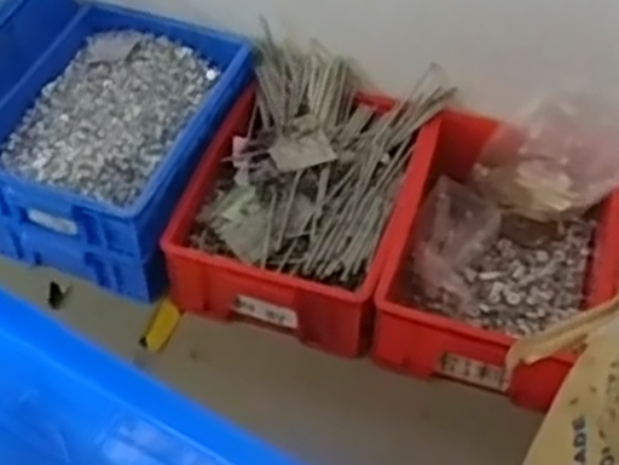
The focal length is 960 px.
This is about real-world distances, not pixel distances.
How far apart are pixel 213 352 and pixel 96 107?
44.4cm

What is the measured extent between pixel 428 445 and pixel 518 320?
226 millimetres

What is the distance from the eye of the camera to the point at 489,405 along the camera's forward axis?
137.1cm

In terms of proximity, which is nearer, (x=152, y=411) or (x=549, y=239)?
(x=152, y=411)

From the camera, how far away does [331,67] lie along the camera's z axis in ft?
5.25

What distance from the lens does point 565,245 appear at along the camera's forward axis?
1505 mm

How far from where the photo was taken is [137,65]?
5.248 feet

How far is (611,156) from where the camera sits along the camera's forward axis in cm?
151.6

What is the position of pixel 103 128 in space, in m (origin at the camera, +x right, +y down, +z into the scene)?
(-0.318, -0.160, 1.481)

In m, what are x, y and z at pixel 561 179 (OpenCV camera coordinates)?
(0.393, -0.082, 1.498)

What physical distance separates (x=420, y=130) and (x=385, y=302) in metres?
0.35

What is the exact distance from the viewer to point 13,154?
147.2 centimetres

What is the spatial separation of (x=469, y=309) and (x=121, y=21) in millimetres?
811

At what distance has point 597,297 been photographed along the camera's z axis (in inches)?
58.85

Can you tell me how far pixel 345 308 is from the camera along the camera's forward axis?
1.32 metres

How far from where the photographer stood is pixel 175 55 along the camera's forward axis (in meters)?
1.63

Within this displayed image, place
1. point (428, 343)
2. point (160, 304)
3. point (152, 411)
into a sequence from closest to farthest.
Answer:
1. point (152, 411)
2. point (428, 343)
3. point (160, 304)

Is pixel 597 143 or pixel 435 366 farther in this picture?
pixel 597 143

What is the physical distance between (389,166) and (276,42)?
1.065ft

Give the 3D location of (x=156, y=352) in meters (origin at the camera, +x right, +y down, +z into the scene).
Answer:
(-0.220, 0.172, 1.395)

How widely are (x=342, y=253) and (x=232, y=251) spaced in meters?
0.16

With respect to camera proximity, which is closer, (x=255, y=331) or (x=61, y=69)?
(x=255, y=331)

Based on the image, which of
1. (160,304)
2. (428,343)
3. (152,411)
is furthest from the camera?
(160,304)
